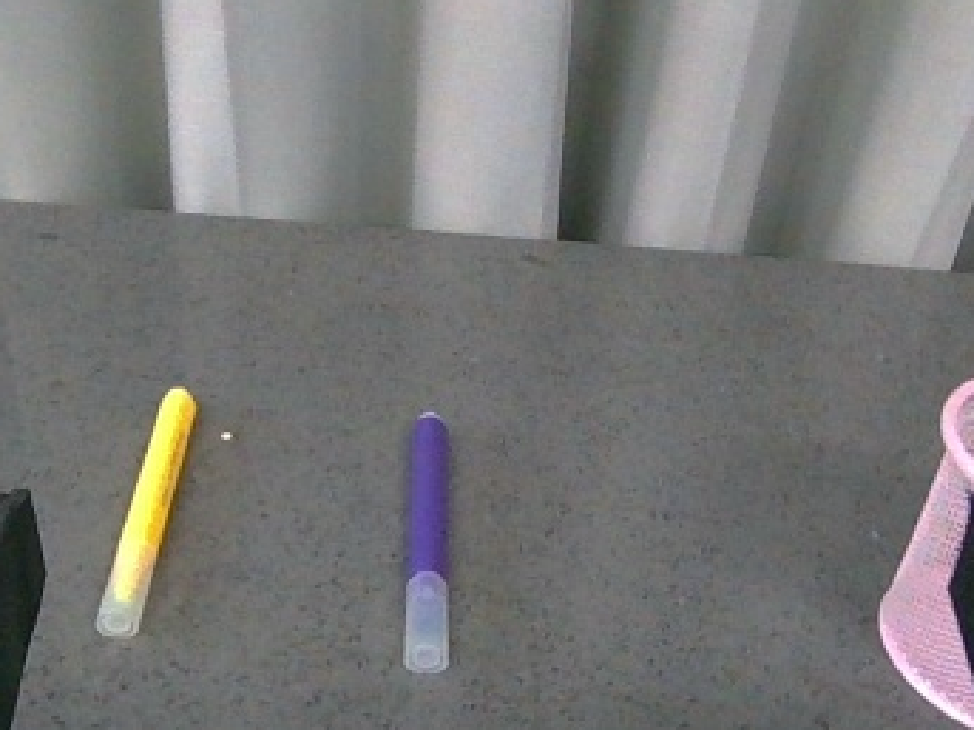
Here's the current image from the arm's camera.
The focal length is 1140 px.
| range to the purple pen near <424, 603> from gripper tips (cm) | 32.8 |
